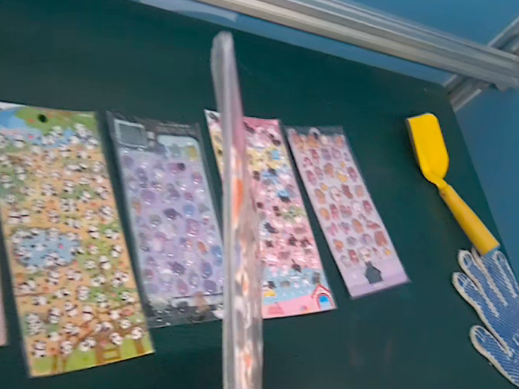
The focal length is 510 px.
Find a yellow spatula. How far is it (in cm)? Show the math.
Location: (424, 130)
Edge pixels: (415, 116), (483, 253)
Apparent span = sqrt((483 - 415)^2 + (253 - 116)^2) = 153 px
Physical span: about 19.2 cm
Distance = focal length * physical span / apparent span = 510 * 19.2 / 153 = 64.0 cm
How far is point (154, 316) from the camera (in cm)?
42.4
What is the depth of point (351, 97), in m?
0.660
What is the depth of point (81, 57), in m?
0.476
